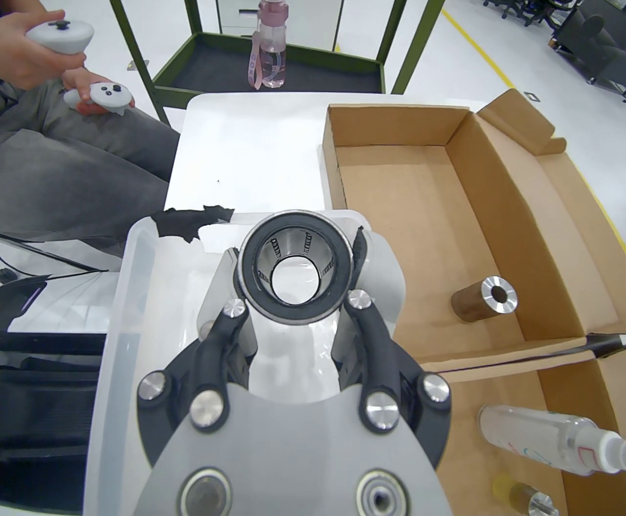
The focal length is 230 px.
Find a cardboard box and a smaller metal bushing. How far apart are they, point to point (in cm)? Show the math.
Cardboard box: pixel (468, 196), depth ≈ 33.3 cm
Smaller metal bushing: pixel (492, 296), depth ≈ 22.1 cm
Gap in the image plane ≈ 13.5 cm
Depth gap = 33.3 - 22.1 = 11.2 cm
Total distance = √(gap in the image plane² + depth gap²) = √(13.5² + 11.2²) = 17.5 cm
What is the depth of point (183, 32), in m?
1.638
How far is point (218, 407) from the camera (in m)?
0.056
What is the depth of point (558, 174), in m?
0.377
